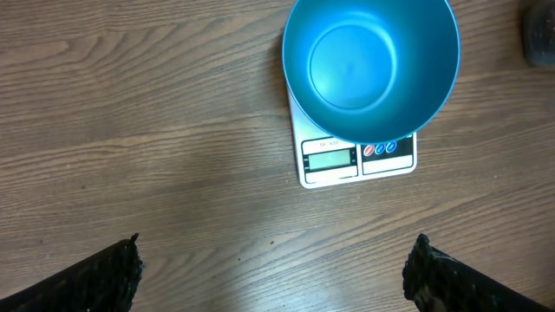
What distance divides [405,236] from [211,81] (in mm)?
329

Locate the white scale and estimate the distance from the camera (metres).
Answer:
(357, 160), 0.353 metres

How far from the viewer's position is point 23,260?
346 mm

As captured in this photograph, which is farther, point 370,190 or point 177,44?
point 370,190

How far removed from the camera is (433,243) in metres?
0.391

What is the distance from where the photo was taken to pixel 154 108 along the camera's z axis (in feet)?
1.125

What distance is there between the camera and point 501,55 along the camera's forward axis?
0.372 meters

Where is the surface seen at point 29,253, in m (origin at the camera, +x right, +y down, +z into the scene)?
(-0.309, 0.120, 0.346)

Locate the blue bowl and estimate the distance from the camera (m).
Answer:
(372,69), 0.325 m

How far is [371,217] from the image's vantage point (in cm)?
38.0

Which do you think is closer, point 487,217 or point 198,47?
point 198,47

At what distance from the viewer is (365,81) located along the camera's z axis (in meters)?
0.326

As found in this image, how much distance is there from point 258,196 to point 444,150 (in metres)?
0.257

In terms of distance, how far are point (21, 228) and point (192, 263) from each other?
0.211m

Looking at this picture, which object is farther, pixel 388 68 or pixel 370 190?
pixel 370 190

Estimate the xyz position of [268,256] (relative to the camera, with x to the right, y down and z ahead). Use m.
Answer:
(-0.014, 0.133, 0.373)

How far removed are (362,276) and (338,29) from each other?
321 millimetres

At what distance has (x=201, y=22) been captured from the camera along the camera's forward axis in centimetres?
33.8

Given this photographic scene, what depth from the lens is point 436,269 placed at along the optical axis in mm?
81
